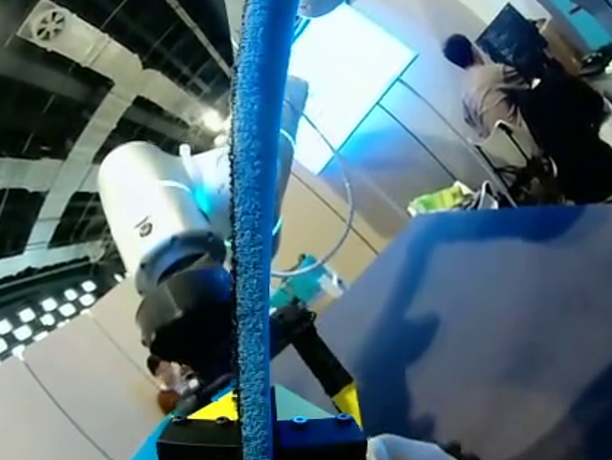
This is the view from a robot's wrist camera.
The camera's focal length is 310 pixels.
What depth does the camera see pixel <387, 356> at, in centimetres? 42.8 centimetres
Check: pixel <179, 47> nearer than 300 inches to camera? Yes
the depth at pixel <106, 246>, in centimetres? 605.5 centimetres
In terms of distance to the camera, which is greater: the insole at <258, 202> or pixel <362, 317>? Pixel <362, 317>
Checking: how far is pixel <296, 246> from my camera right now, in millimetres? 2343 millimetres
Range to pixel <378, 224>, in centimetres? 219.9 centimetres
